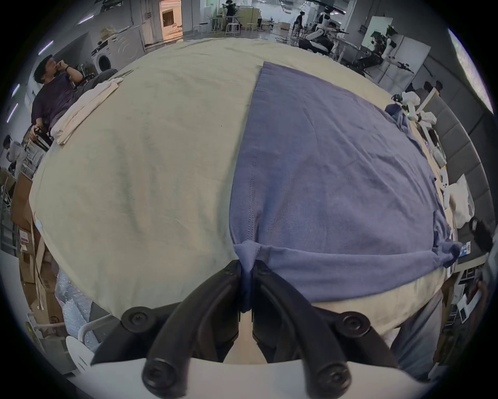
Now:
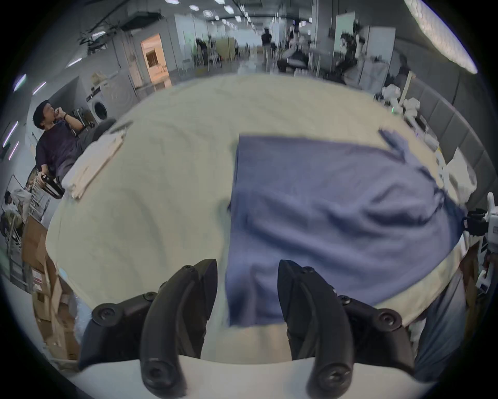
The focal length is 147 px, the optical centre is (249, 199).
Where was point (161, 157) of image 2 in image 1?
[153, 99]
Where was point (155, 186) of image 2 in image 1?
[139, 126]
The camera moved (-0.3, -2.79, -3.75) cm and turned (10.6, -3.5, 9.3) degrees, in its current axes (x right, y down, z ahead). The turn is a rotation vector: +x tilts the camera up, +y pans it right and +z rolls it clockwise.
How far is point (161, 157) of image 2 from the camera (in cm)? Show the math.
Match in image 1: (153, 99)
Lens distortion: too large to triangulate
Estimated depth ≈ 27.5 cm
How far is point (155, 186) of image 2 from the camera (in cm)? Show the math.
Match in image 1: (139, 126)
Lens distortion: too large to triangulate
Estimated depth ≈ 23.3 cm
